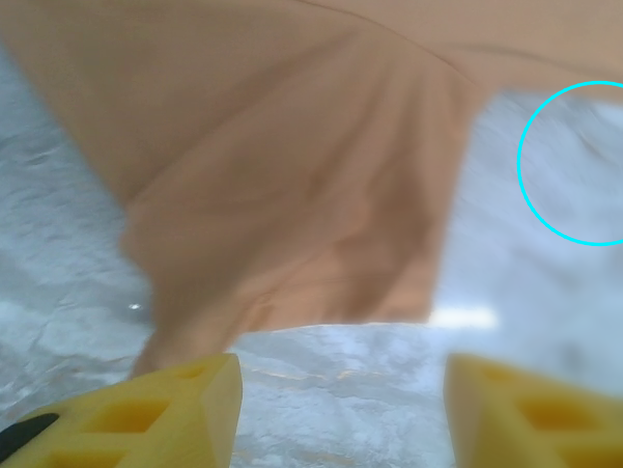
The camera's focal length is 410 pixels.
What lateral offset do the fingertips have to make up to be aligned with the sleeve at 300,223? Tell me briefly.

Roughly 16 mm to the left.

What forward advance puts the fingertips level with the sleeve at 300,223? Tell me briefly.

78 mm ahead.

